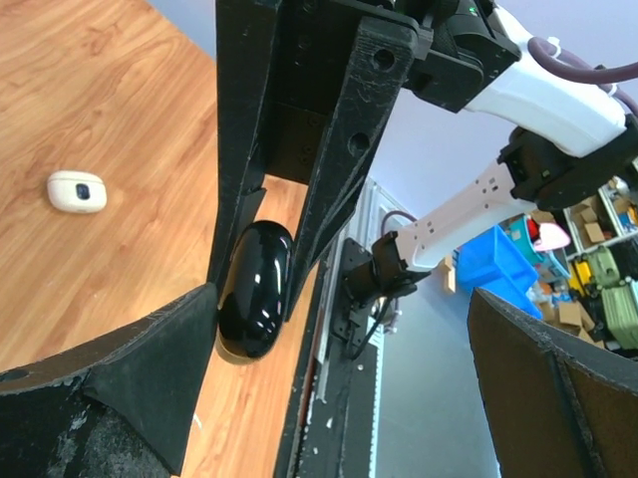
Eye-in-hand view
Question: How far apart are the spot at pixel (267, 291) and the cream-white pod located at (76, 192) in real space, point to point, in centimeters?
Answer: around 39.1 cm

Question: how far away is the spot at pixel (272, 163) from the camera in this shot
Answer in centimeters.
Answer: around 22.0 cm

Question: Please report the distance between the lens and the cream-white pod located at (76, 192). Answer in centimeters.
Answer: around 45.8 cm

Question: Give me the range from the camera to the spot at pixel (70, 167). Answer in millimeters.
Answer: around 489 mm

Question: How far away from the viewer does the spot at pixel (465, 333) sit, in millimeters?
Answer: around 934 mm

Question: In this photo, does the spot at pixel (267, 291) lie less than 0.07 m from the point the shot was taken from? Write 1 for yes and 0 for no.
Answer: 0

